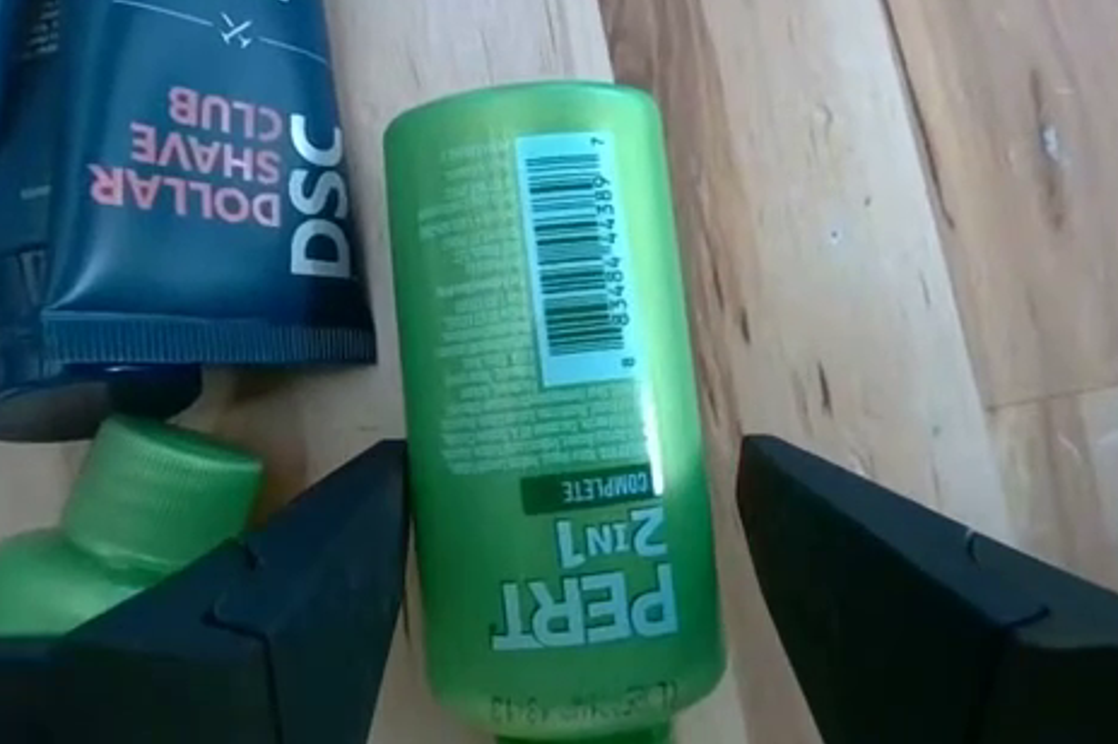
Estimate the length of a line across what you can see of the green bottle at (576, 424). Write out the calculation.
Real span ≈ 3.5 cm
Edges: (410, 438), (696, 414)
Apparent span = √((696 − 410)² + (438 − 414)²) = 287 px
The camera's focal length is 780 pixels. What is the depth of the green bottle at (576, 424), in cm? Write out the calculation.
Distance from the camera = focal length × real span / apparent span = 780 × 3.5 / 287 = 9.5 cm
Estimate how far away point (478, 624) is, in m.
0.09
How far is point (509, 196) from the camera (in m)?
0.09
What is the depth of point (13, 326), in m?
0.09
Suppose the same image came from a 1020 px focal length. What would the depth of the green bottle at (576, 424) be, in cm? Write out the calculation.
Distance from the camera = focal length × real span / apparent span = 1020 × 3.5 / 287 = 12.4 cm
